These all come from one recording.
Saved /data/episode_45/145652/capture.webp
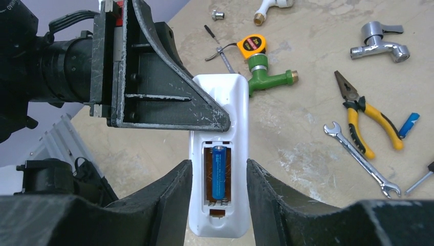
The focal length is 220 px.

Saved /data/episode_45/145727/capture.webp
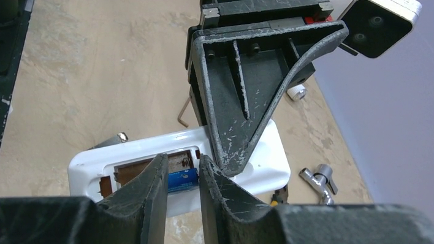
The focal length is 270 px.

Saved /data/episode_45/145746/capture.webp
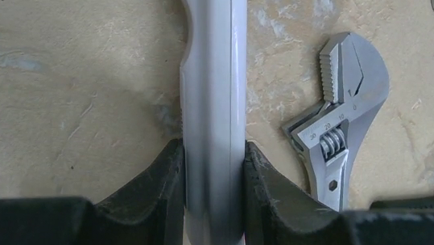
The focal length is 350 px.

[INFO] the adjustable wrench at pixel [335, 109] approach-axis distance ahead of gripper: 3.4 centimeters
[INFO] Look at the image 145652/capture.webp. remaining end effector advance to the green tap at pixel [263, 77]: 27.1 centimeters
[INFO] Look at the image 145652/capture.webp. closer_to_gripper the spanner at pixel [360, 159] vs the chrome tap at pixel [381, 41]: The spanner
